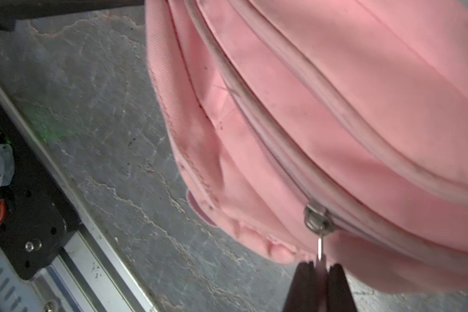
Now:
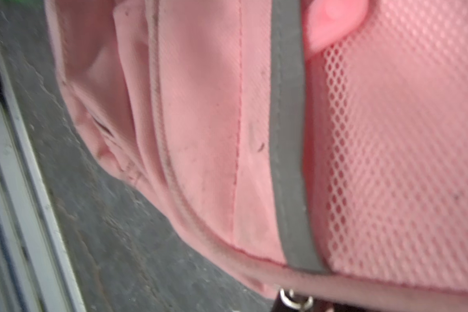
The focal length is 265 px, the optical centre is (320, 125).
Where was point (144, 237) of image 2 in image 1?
[256, 291]
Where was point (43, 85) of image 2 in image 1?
[117, 196]
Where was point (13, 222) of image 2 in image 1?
out of view
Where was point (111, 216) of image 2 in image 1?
[218, 286]
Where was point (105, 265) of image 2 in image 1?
out of view
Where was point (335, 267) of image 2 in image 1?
moved
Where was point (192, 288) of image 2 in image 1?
out of view
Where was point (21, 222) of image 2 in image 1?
out of view
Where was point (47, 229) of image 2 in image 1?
out of view
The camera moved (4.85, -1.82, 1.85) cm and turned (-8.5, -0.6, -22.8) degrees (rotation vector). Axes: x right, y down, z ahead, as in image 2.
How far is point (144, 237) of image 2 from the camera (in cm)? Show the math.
In image 1: (256, 291)
Lens distortion: small, but non-square pixels can throw off triangulation
Depth by eye ≈ 19.6 cm
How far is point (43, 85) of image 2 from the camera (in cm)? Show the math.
In image 1: (117, 196)
Lens distortion: small
With the camera's turn undone = (117, 196) rotated by (8.5, 0.6, 22.8) degrees = (119, 74)
Parallax in x = 119 - 43 = 76 px
Pixels from centre = 119 - 320 = -201 px
Depth = (focal length × move right - pixels from centre × move ahead) / parallax = (265 × 4.85 - (-201) × 1.85) / 76 = (1285.25 - (-371.85)) / 76 = 1657.1 / 76 = 21.8 cm
